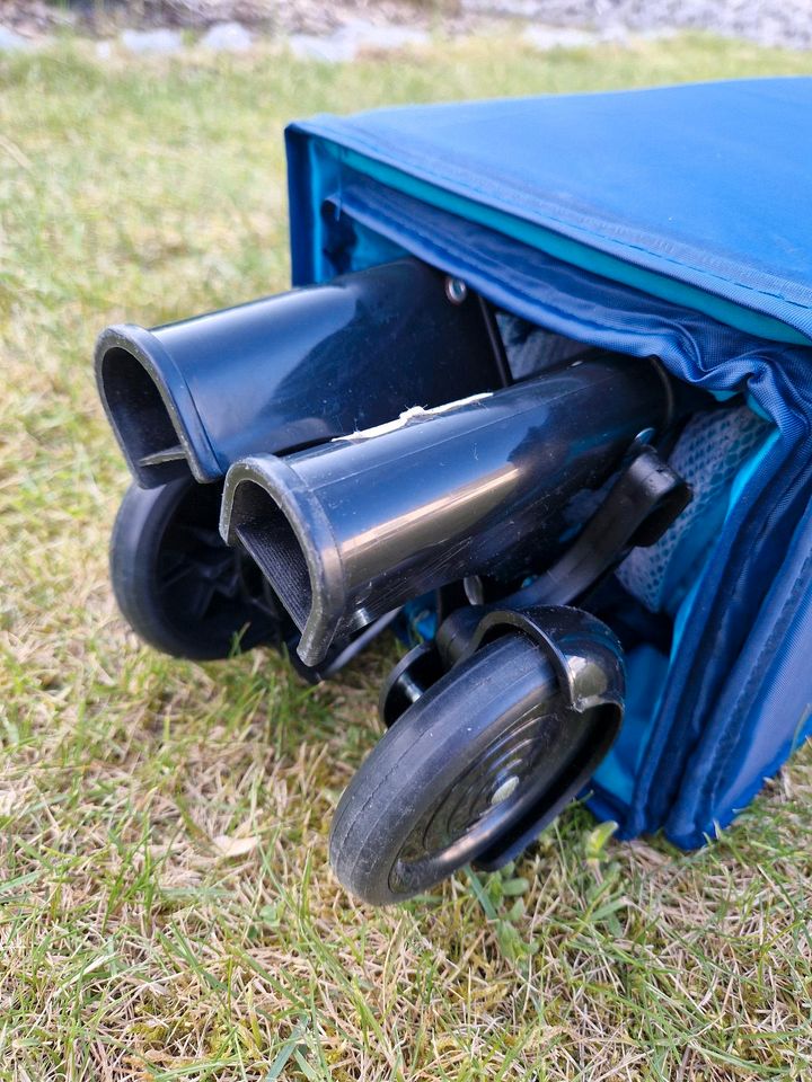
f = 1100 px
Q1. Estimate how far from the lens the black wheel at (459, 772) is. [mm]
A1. 333

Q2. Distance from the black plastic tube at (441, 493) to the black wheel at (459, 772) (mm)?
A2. 85

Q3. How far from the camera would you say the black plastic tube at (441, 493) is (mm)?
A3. 325

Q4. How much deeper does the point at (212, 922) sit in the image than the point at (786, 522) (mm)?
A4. 51

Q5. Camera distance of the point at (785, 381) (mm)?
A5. 325

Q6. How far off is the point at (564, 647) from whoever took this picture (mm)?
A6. 346

